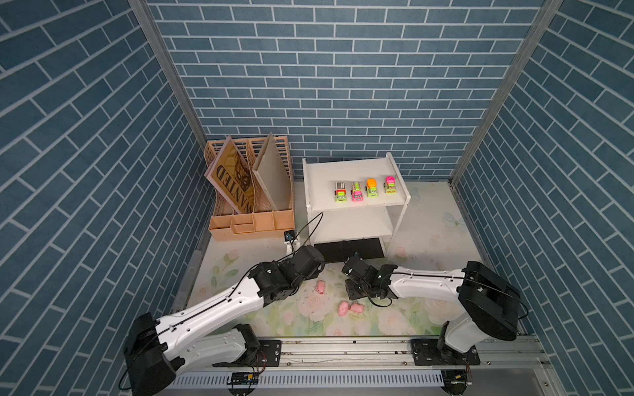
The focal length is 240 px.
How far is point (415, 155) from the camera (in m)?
1.148
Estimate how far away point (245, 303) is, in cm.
47.8
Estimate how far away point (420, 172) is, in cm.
124.4
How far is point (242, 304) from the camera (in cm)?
47.5
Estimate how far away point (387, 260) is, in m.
0.962
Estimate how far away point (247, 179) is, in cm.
105.9
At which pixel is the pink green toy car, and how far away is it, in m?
(389, 184), 0.704 m
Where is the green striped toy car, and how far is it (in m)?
(357, 196), 0.684 m
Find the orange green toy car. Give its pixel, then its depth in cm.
(370, 188), 69.7 cm
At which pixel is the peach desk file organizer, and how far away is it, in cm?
(252, 186), 104.4 cm
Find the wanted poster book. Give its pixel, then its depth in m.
(230, 171), 0.945 m
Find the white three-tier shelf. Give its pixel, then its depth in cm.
(356, 205), 69.0 cm
